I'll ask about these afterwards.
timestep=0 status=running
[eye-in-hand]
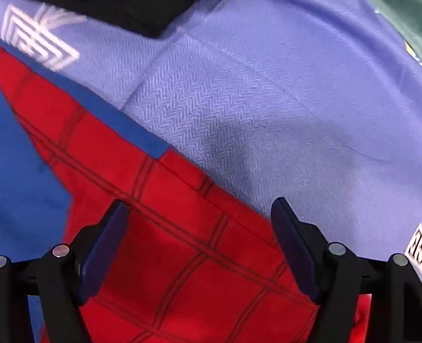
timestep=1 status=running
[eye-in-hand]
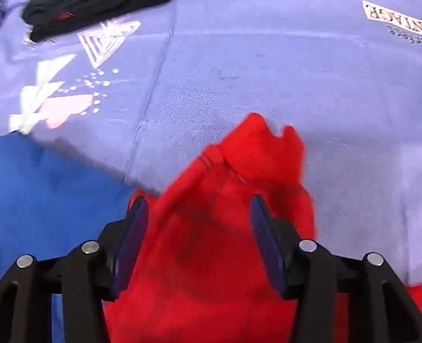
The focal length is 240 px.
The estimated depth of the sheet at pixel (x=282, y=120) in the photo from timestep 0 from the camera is 146 mm.
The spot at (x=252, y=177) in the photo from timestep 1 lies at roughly 161 mm from the camera.
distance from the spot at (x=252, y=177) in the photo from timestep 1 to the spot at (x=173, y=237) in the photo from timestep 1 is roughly 67 mm
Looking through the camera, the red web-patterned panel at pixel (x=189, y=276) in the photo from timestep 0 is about 121 mm away.
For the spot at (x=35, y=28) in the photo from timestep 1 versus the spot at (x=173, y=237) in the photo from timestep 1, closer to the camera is the spot at (x=173, y=237) in the photo from timestep 1.
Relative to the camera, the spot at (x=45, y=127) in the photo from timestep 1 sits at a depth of 240 mm.
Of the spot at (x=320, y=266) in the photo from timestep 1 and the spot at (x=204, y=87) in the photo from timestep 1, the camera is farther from the spot at (x=204, y=87) in the photo from timestep 1.
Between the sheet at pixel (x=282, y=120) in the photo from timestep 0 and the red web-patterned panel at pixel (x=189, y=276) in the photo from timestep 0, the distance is 108 mm.
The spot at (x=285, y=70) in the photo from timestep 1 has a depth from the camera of 217 mm.
